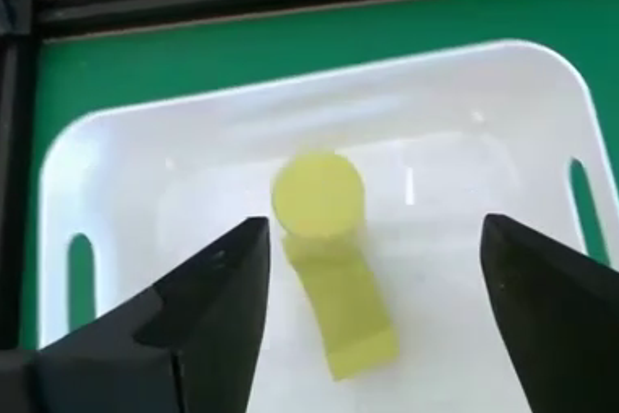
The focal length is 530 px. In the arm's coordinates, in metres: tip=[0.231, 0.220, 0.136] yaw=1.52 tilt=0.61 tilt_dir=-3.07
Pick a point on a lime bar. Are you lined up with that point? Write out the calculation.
Lime bar: pixel (350, 308)
Where the gripper would land, going straight down: (375, 269)
Error right in the image ~ -0.011 m
Error up in the image ~ -0.016 m
Image right, in the arm's axes = (cos(yaw), sin(yaw)) = (cos(1.52), sin(1.52)) = (0.051, 0.999)
Image up, in the arm's axes = (-sin(yaw), cos(yaw)) = (-0.999, 0.051)
Move = error right * image right + error up * image up = -0.011 * (0.051, 0.999) + (-0.016) * (-0.999, 0.051) = (0.015, -0.012) m
Goal = tip + move = (0.231, 0.220) + (0.015, -0.012) = (0.246, 0.208) m
Length of the move = sqrt(0.015**2 + (-0.012)**2) = 0.019 m
Lined up (within 0.02 m)? 0.019 < 0.02, so yes
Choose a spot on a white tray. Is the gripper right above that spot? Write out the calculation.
White tray: pixel (129, 204)
Where the gripper would land, going straight down: (375, 269)
Error right in the image ~ -0.111 m
Error up in the image ~ 0.029 m
Image right, in the arm's axes = (cos(yaw), sin(yaw)) = (cos(1.52), sin(1.52)) = (0.051, 0.999)
Image up, in the arm's axes = (-sin(yaw), cos(yaw)) = (-0.999, 0.051)
Move = error right * image right + error up * image up = -0.111 * (0.051, 0.999) + 0.029 * (-0.999, 0.051) = (-0.035, -0.109) m
Goal = tip + move = (0.231, 0.220) + (-0.035, -0.109) = (0.196, 0.111) m
Length of the move = sqrt((-0.035)**2 + (-0.109)**2) = 0.114 m
Lined up (within 0.02 m)? 0.114 >= 0.02, so no
